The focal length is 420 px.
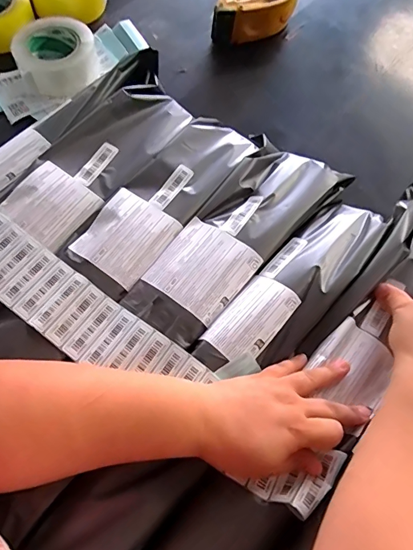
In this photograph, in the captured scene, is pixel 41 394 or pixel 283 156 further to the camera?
pixel 283 156

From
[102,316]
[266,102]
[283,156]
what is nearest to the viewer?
[102,316]

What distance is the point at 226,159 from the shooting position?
20.83 inches

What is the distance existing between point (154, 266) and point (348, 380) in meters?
0.231

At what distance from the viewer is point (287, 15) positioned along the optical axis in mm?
744

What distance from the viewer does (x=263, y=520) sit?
354mm

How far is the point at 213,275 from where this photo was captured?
44.7 cm

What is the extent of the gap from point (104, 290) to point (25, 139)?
239mm

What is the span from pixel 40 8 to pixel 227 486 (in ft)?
2.667

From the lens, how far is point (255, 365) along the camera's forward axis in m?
0.410

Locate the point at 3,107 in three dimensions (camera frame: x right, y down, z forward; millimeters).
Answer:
(-316, -259, 650)

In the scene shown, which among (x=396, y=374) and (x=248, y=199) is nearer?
(x=396, y=374)

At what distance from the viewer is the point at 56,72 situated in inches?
25.19

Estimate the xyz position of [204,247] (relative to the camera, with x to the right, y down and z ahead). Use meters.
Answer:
(-0.003, -0.029, 0.463)

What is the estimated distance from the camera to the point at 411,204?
503 mm

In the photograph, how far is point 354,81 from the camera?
28.26 inches

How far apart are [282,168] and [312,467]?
1.143 ft

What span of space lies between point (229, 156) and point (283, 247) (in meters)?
0.141

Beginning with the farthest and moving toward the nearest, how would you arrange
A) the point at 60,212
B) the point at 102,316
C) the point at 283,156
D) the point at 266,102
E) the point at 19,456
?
1. the point at 266,102
2. the point at 283,156
3. the point at 60,212
4. the point at 102,316
5. the point at 19,456

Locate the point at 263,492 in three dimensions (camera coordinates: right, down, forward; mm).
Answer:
(50, 192, 360)

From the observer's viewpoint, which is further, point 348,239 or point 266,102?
point 266,102

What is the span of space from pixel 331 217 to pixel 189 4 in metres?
0.535

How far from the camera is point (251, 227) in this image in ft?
1.571
